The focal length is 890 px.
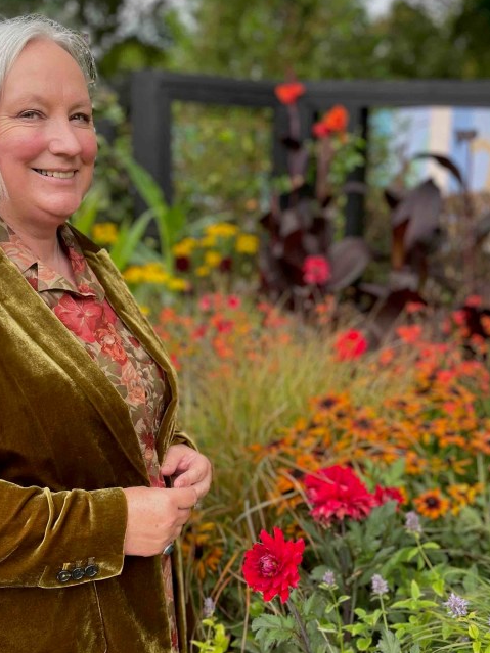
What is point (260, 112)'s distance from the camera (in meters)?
5.56

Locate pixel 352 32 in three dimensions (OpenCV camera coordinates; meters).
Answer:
(1.13, -3.10, 9.56)

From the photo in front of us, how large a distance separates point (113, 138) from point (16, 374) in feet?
14.8

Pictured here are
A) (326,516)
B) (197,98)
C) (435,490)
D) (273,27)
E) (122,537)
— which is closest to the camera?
(122,537)

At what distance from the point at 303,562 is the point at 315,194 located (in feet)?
10.1

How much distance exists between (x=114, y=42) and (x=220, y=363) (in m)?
18.5

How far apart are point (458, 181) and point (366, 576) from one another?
2.65 metres

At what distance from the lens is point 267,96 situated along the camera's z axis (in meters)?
5.24

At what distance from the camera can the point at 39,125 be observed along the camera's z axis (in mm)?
1265

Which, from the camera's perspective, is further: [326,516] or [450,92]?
[450,92]

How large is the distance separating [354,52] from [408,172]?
541 centimetres

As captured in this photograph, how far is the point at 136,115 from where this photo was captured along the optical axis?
480 cm

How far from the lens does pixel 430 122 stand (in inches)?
334

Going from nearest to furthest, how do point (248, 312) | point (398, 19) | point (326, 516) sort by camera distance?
point (326, 516) < point (248, 312) < point (398, 19)

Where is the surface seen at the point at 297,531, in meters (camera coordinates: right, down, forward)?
(0.13, 0.52, 2.24)

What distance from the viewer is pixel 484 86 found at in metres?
4.61

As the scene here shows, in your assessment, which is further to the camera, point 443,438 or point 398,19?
point 398,19

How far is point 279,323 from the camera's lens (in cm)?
360

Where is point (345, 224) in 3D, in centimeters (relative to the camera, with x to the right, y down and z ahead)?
(58, -59, 524)

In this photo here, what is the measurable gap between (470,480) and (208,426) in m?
0.79

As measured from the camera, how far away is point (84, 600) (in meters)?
1.30

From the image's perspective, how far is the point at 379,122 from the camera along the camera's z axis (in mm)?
6721

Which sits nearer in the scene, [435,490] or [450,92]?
[435,490]
